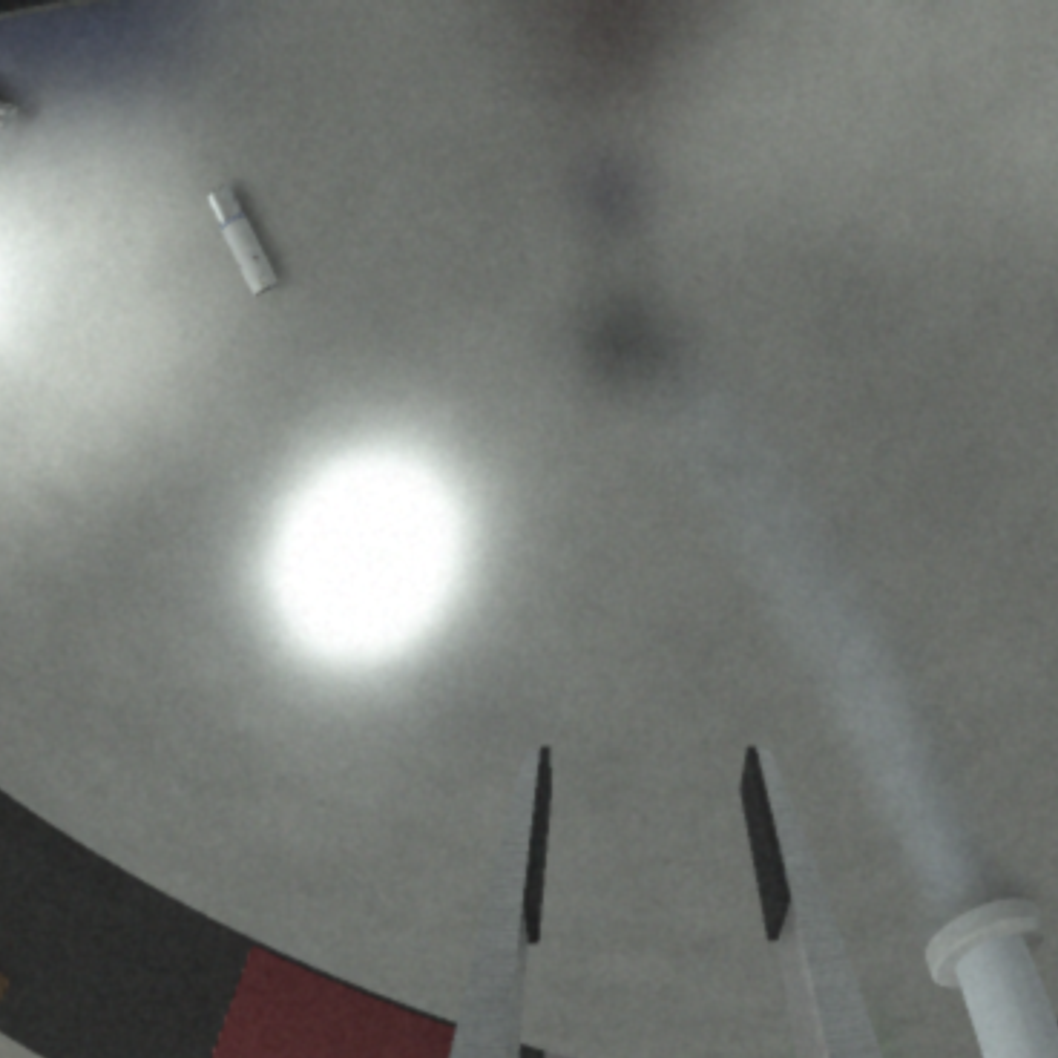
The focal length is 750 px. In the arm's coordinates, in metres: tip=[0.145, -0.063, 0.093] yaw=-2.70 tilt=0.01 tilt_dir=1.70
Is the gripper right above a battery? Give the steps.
Battery: pixel (242, 240)
Going straight down, the gripper lands at: (632, 498)
Gap right in the picture ≈ -0.145 m
Gap up in the picture ≈ 0.107 m
Picture right, in the arm's axes = (cos(yaw), sin(yaw)) = (cos(-2.70), sin(-2.70)) = (-0.904, -0.427)
Picture up, in the arm's axes = (-sin(yaw), cos(yaw)) = (0.427, -0.904)
Move = gap right * picture right + gap up * picture up = -0.145 * (-0.904, -0.427) + 0.107 * (0.427, -0.904) = (0.177, -0.035) m
Target = tip + move = (0.145, -0.063) + (0.177, -0.035) = (0.322, -0.098) m
Distance to move = sqrt(0.177^2 + (-0.035)^2) = 0.180 m
Lined up (within 0.02 m)? 0.180 >= 0.02, so no
